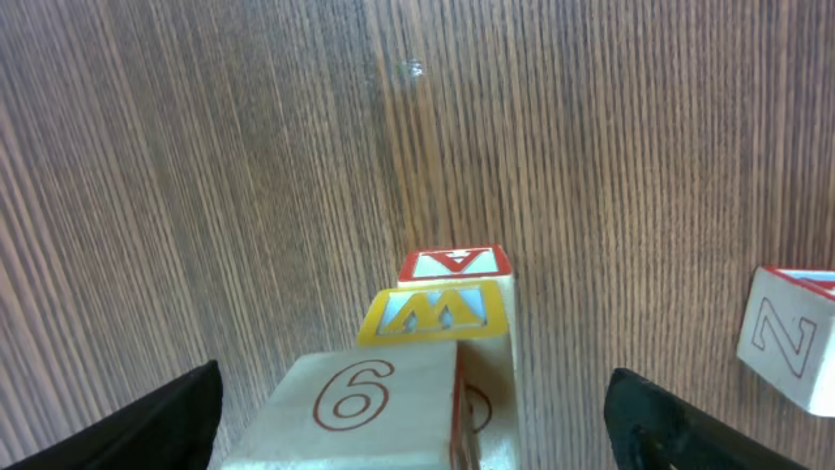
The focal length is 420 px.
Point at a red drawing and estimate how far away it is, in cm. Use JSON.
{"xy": [352, 418], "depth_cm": 6.6}
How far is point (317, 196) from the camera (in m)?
0.137
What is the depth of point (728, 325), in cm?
13.4
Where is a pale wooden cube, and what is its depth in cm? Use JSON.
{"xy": [787, 344], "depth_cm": 11.5}
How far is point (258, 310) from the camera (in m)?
0.149
